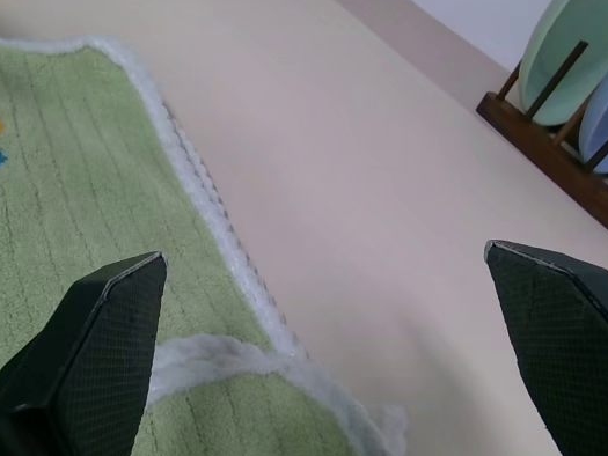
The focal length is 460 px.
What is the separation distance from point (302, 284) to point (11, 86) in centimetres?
18.1

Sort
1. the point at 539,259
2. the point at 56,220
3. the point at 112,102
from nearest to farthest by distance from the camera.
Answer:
the point at 539,259 → the point at 56,220 → the point at 112,102

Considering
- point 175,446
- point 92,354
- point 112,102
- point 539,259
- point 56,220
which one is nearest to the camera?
point 92,354

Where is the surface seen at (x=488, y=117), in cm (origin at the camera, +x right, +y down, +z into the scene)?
(17.3, -10.4, 44.0)

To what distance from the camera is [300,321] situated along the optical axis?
188mm

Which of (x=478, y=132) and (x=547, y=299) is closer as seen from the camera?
(x=547, y=299)

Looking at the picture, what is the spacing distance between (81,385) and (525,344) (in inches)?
3.10

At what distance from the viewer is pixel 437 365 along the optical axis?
0.635 feet

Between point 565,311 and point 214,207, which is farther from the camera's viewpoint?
point 214,207

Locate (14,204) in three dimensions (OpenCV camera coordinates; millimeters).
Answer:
(-118, -10, 179)

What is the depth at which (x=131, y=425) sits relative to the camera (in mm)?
77

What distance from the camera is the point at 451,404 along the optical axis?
0.179 metres

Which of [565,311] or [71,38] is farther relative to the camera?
[71,38]

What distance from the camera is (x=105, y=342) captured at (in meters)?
0.069

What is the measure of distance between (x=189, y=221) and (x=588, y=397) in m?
0.170

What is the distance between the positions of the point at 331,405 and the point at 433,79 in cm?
40.1

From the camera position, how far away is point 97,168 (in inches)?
8.33

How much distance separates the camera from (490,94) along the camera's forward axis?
444mm

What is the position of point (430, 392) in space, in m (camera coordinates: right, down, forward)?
(0.050, 0.065, 0.181)

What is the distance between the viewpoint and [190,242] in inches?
7.85

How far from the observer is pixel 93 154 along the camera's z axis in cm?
21.8

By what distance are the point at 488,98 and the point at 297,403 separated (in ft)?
1.236

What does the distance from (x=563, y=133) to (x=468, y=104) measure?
0.097 meters
